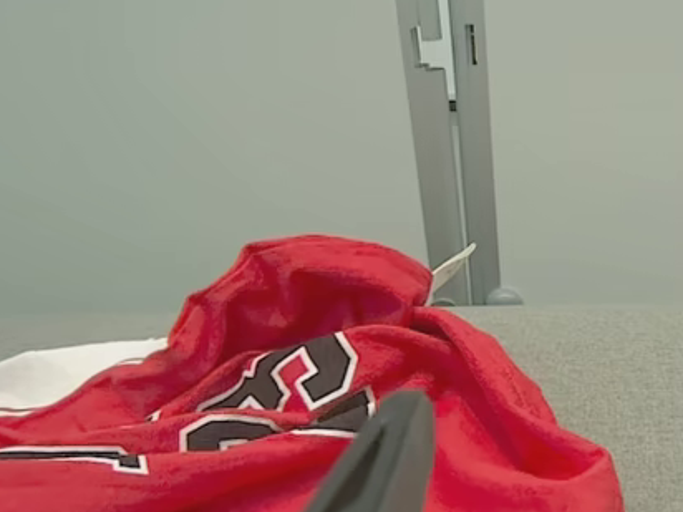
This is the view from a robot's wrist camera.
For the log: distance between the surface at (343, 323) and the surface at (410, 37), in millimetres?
Measured point to point, the surface at (343, 323) and the surface at (410, 37) are 473 mm apart.
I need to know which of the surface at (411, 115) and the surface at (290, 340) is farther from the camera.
Of the surface at (411, 115) and the surface at (290, 340), the one farther from the camera is the surface at (411, 115).
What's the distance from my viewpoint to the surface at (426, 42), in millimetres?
Along the camera's viewing axis, the surface at (426, 42) is 783 mm out.
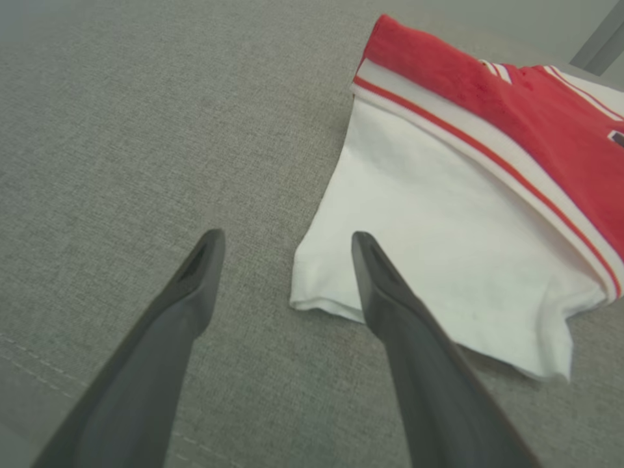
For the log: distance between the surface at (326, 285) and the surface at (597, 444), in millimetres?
Measured point to point, the surface at (326, 285) and the surface at (597, 444) are 125 mm apart.
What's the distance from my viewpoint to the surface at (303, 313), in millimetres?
Along the camera's viewing axis, the surface at (303, 313) is 134 mm out.
